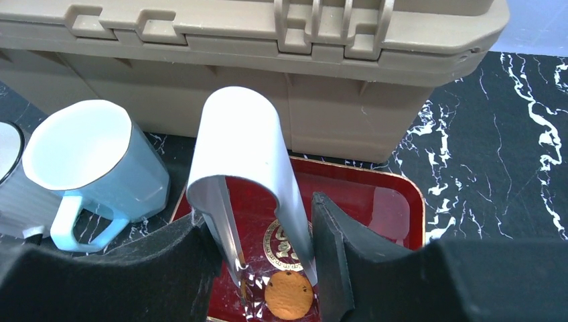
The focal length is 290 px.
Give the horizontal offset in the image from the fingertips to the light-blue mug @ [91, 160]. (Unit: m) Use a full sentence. To be in line with the light-blue mug @ [91, 160], the fingertips should slide 0.136 meters to the left.
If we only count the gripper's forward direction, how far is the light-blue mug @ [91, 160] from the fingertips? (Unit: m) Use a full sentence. For the fingertips to be even with the light-blue mug @ [91, 160], the arm must advance 0.060 meters.
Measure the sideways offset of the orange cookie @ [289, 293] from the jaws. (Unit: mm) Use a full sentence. Lining my fingers up with the orange cookie @ [289, 293] takes a sideways move of 12 millimeters to the right.
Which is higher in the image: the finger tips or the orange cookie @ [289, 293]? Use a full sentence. In the image, the finger tips appear higher than the orange cookie @ [289, 293].
